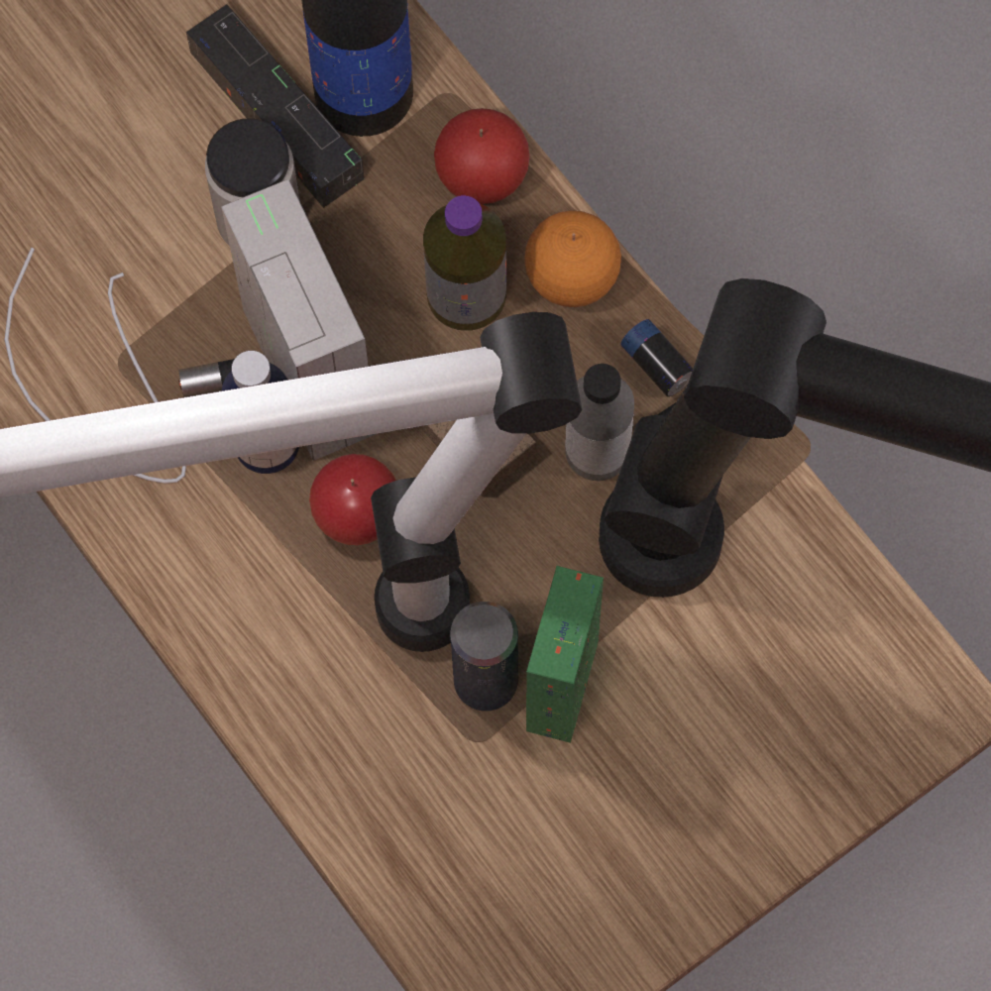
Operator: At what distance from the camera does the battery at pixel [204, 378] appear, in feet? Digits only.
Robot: 8.3
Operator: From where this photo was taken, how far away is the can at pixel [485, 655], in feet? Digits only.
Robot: 7.6
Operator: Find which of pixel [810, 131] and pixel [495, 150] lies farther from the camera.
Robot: pixel [810, 131]
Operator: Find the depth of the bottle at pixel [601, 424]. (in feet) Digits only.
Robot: 7.9
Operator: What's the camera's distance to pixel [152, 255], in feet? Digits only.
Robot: 8.5
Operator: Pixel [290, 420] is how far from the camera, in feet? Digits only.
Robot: 6.6
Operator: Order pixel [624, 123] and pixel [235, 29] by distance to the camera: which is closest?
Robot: pixel [235, 29]
